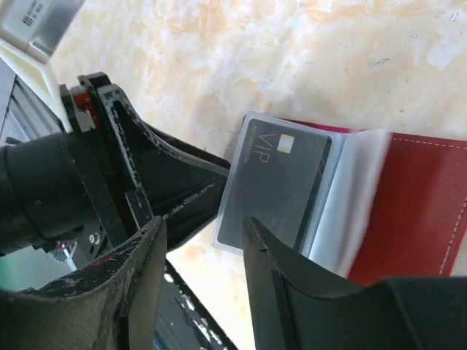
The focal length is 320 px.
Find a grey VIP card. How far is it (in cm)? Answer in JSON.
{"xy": [282, 165], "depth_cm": 20.8}
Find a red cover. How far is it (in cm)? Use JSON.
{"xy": [435, 168], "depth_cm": 17.3}
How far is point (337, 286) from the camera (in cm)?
6.9
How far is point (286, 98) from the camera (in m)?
0.234
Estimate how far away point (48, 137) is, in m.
0.176
